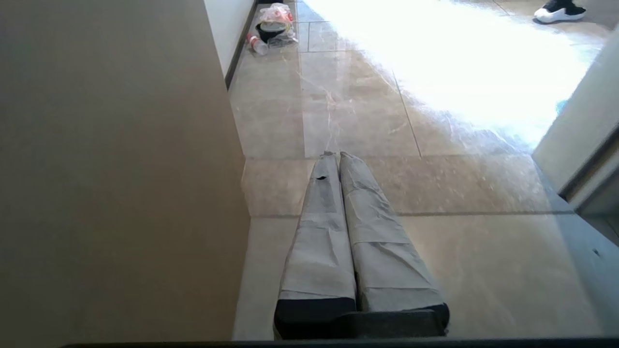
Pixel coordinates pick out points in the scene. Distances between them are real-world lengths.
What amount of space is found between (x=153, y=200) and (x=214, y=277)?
26.7 centimetres

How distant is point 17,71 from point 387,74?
144.4cm

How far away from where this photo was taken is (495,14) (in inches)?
76.59

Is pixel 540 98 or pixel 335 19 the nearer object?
pixel 540 98

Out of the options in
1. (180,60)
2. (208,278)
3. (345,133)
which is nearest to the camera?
(180,60)

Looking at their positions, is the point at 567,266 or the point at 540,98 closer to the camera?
the point at 567,266

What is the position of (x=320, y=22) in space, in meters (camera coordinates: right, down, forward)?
(0.062, -0.962, 1.935)

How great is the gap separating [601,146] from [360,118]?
72.8 centimetres

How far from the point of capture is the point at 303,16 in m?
2.033

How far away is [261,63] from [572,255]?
1452 mm

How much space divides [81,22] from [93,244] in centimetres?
20.4

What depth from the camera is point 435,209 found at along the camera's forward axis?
93.0 cm

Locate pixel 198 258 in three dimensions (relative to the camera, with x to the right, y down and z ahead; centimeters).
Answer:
(-19.1, 13.6, 53.7)

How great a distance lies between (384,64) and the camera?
155.0cm

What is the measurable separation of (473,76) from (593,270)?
96.3 centimetres

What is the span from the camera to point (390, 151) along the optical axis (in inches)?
43.77

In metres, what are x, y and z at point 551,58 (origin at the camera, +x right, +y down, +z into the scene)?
(1.183, -0.594, 1.538)

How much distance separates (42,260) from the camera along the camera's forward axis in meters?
0.237

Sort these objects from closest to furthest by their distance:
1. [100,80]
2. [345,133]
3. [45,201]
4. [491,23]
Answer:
[45,201] < [100,80] < [345,133] < [491,23]

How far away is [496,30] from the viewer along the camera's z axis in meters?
1.778

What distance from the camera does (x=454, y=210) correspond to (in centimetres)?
92.7

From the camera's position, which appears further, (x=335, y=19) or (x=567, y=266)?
(x=335, y=19)

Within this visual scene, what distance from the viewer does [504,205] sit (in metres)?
0.932
